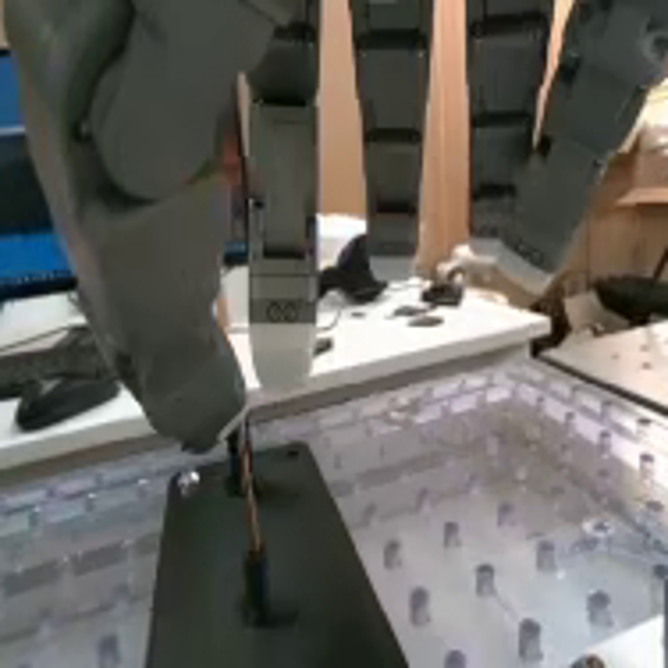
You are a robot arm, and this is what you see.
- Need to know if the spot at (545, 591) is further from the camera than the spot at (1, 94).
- no
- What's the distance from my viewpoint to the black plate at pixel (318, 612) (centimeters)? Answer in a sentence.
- The camera sees the black plate at pixel (318, 612) at a depth of 15.0 cm.
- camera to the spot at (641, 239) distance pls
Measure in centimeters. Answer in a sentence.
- Relative to the camera, the spot at (641, 239) sits at a depth of 273.2 cm.
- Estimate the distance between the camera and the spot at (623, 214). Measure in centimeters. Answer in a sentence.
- Judging by eye, the spot at (623, 214) is 286.3 cm from the camera.
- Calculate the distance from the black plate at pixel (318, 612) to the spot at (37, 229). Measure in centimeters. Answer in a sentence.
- The distance of the black plate at pixel (318, 612) from the spot at (37, 229) is about 90.5 cm.
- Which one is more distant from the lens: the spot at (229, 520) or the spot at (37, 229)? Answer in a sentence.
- Of the spot at (229, 520) and the spot at (37, 229), the one with the larger depth is the spot at (37, 229).
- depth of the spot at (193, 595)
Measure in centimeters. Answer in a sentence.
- The spot at (193, 595) appears at a camera distance of 16.5 cm.
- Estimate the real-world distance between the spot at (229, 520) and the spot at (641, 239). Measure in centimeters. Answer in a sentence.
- The 3D distance between the spot at (229, 520) and the spot at (641, 239) comes to 316.2 cm.
